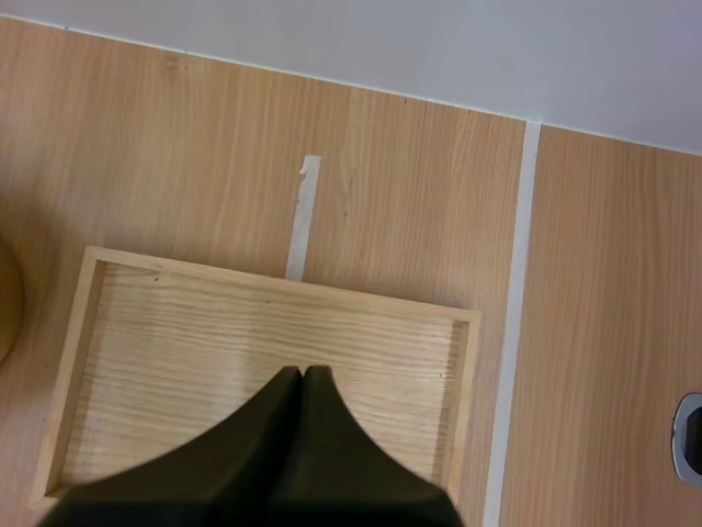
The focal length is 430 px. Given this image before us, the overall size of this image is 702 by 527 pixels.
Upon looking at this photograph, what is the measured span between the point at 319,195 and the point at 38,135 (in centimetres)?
19.8

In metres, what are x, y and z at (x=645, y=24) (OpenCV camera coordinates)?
(0.143, -0.119, 0.206)

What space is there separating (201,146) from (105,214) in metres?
0.081

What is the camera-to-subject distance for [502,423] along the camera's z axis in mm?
309

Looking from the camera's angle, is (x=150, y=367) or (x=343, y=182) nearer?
(x=150, y=367)

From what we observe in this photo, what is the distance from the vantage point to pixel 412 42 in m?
0.252

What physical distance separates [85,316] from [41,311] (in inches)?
1.72

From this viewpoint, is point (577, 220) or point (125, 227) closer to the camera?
point (125, 227)

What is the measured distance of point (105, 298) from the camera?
0.279 m

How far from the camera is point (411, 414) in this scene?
0.965 feet

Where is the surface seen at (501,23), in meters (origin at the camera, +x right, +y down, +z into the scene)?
(0.078, -0.129, 0.222)

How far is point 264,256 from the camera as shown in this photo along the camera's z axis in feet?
0.986

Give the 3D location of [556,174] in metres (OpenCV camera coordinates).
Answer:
(0.157, -0.073, 0.328)

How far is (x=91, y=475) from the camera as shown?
0.885 feet

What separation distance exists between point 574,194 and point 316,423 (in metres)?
0.316

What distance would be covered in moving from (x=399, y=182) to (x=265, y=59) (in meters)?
0.130

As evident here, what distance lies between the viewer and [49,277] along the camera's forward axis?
284mm

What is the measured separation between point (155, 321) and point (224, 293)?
0.048 metres

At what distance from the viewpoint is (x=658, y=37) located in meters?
0.215

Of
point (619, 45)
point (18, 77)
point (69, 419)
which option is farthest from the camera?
point (18, 77)

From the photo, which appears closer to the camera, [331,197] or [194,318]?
[194,318]

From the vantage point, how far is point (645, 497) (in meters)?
0.316

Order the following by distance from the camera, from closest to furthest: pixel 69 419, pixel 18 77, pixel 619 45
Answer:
pixel 619 45 < pixel 69 419 < pixel 18 77
